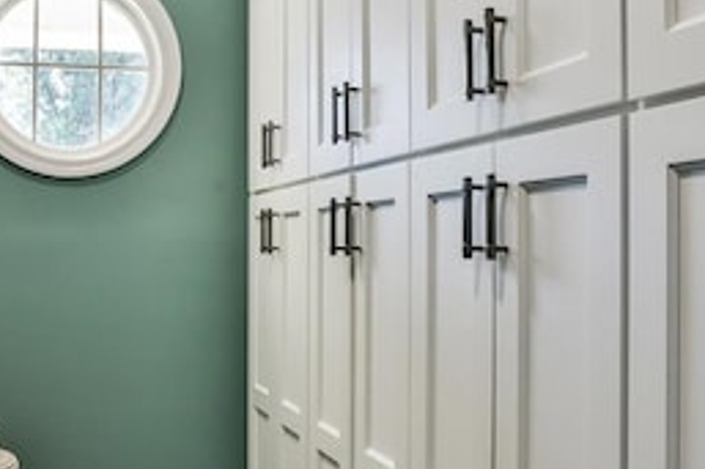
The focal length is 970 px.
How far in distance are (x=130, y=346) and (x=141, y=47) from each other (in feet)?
3.33

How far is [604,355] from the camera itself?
130 cm

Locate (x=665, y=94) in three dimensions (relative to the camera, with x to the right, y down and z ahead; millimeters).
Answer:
(370, -167, 1210)

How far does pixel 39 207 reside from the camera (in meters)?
3.10

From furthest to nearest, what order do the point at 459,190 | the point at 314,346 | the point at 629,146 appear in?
the point at 314,346, the point at 459,190, the point at 629,146

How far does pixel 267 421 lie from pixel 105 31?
1.41 metres

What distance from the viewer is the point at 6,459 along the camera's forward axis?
2678 millimetres

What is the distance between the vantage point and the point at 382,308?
2.07 meters

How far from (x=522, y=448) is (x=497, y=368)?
134 millimetres

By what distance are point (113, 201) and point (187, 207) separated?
0.82ft

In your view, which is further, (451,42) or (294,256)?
(294,256)

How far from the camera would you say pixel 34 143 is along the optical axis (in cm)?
309

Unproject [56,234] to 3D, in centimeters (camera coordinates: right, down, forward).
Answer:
(-98, 0, 310)

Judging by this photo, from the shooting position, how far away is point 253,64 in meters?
3.24

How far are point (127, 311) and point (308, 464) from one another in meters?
0.94

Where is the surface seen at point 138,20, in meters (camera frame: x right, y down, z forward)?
(-0.73, -0.72, 3.23)

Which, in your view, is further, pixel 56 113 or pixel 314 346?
pixel 56 113

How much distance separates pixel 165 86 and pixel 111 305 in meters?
0.76

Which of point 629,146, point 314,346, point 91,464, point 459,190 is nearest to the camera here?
point 629,146

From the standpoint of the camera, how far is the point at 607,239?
4.27 feet

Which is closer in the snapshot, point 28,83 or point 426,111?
point 426,111

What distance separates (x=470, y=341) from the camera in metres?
1.67

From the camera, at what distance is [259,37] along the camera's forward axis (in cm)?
317
